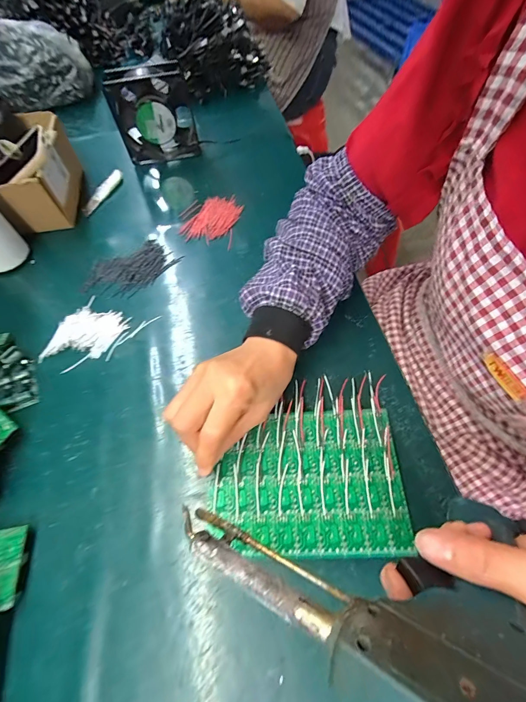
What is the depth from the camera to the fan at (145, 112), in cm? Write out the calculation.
Edges: (137, 65), (161, 163)
Physical size parallel to the image plane ≈ 15.9 cm
Apparent size = √((161 − 137)² + (163 − 65)²) = 101 px
Focal length ≈ 320 px
Distance from the camera = focal length × physical size ÷ apparent size = 320 × 15.9 ÷ 101 = 50.4 cm
